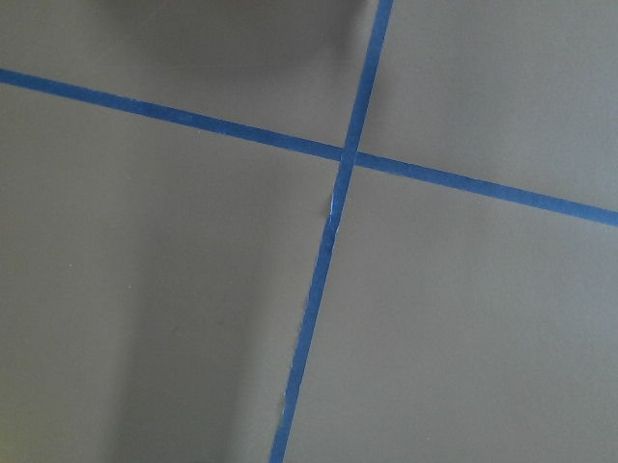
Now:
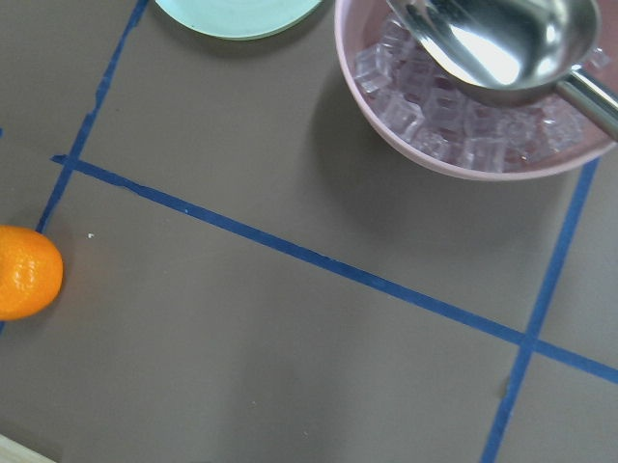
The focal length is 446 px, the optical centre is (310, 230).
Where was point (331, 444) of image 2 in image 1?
[160, 292]
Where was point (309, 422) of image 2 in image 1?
[134, 274]
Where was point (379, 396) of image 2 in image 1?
[203, 236]
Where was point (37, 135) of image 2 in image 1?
out of view
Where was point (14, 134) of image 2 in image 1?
out of view
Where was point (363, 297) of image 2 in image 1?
[172, 134]
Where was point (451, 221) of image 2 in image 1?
[256, 38]
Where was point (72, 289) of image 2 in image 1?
out of view
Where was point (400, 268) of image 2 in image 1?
[207, 97]
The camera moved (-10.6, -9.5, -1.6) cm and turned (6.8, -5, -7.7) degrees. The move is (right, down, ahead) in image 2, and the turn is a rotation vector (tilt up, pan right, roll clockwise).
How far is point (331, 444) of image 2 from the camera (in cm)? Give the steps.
Same point in image 1: (160, 292)
Lens distortion: small
With the camera's turn undone = (160, 292) rotated by (-6.8, 5, 7.7) degrees = (189, 326)
Parallax in x = 189 − 331 = -142 px
Pixels from centre = 189 − 310 = -121 px
Depth = (focal length × move right − pixels from centre × move ahead) / parallax = (446 × (-10.6) − (-121) × (-1.6)) / (-142) = (-4727.6 − 193.6) / (-142) = -4921.2 / (-142) = 34.7 cm
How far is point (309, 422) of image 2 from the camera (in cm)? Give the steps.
Same point in image 1: (134, 274)
Lens distortion: small
With the camera's turn undone = (134, 274) rotated by (-6.8, 5, 7.7) degrees = (167, 305)
Parallax in x = 167 − 309 = -142 px
Pixels from centre = 167 − 310 = -143 px
Depth = (focal length × move right − pixels from centre × move ahead) / parallax = (446 × (-10.6) − (-143) × (-1.6)) / (-142) = (-4727.6 − 228.8) / (-142) = -4956.4 / (-142) = 34.9 cm
